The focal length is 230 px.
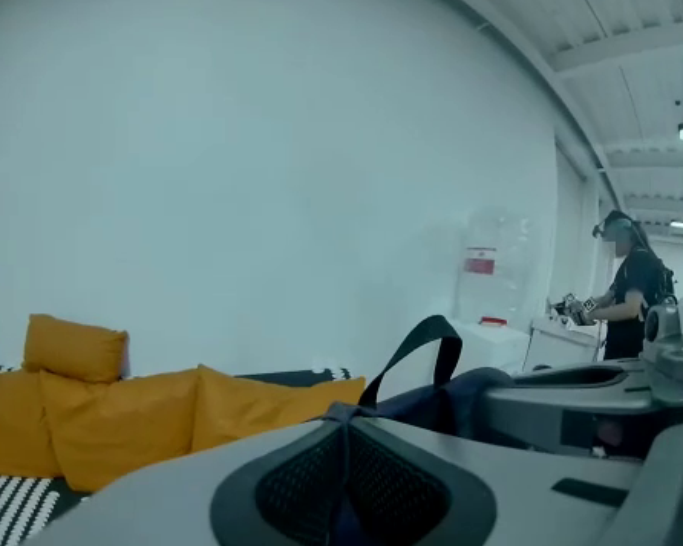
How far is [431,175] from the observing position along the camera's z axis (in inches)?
36.54

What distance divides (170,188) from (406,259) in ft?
2.776

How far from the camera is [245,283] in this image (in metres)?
0.699

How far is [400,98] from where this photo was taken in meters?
0.856

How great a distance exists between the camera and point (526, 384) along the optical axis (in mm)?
113

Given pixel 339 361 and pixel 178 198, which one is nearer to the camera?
pixel 178 198

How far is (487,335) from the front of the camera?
29.49 inches

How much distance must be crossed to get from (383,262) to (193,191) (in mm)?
678

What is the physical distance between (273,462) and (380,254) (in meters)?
0.830

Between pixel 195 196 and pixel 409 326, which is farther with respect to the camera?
pixel 409 326

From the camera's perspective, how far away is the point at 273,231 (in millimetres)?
723

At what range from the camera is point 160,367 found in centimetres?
59.5

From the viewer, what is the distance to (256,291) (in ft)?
2.333

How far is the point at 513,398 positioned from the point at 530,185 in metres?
1.718

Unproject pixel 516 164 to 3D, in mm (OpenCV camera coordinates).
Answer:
(1032, -682, 1170)

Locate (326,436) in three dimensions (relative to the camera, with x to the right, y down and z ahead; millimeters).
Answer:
(-6, 69, 83)

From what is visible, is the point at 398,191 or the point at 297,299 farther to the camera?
the point at 398,191

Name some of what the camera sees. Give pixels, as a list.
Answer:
- dark navy strap (348, 511)
- person (634, 291)
